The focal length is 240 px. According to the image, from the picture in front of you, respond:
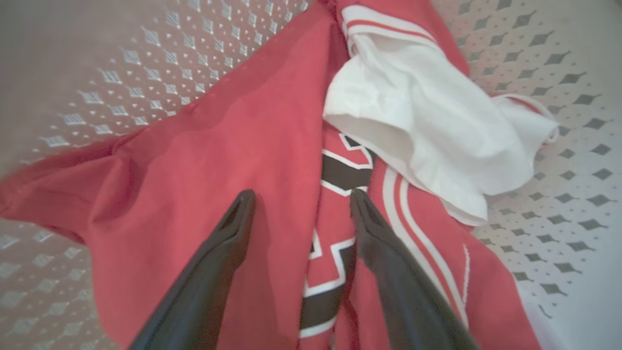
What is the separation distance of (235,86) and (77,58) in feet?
0.240

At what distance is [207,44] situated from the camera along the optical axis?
0.121 metres

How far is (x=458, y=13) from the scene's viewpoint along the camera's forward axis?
128 mm

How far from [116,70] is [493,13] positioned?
7.16 inches

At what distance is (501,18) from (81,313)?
0.879 feet

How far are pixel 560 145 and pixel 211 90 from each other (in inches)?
8.06

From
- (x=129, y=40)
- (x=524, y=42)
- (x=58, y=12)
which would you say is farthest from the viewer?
(x=524, y=42)

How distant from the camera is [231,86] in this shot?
0.143 metres

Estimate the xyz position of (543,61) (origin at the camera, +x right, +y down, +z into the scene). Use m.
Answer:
(0.120, -0.054, 0.114)

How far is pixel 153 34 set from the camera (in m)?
0.099

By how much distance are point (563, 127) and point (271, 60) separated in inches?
6.67

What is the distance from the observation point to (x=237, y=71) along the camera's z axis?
14.8 cm

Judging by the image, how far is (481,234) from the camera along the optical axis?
0.153 metres

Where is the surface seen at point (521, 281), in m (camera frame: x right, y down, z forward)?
(0.114, 0.061, 0.121)

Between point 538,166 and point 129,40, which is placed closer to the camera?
point 129,40

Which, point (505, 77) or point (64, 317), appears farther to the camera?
point (505, 77)

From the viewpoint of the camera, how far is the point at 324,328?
3.87 inches

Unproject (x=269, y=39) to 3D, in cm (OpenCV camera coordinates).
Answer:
(-2.5, -8.2, 15.1)

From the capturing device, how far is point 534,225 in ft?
0.431

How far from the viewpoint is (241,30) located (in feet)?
0.427

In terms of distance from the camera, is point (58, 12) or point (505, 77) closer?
point (58, 12)

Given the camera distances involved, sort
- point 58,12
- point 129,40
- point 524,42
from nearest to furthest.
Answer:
point 58,12
point 129,40
point 524,42

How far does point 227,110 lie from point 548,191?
0.192 metres
